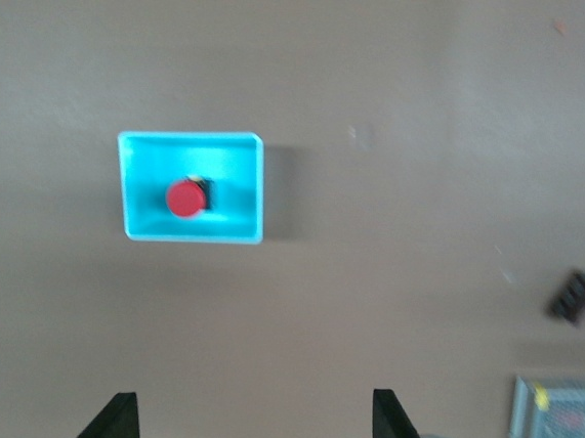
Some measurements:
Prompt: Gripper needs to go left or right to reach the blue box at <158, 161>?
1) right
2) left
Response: 2

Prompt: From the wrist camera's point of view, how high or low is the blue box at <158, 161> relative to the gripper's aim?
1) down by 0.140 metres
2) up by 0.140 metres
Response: 2

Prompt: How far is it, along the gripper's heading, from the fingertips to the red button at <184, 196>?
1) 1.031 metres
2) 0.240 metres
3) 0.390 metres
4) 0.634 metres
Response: 2

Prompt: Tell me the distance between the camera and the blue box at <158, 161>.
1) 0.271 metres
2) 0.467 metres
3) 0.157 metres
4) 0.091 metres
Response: 2

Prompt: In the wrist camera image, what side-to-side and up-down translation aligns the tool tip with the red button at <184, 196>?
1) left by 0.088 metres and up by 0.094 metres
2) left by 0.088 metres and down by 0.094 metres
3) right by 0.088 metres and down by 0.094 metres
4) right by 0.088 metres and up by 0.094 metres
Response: 1

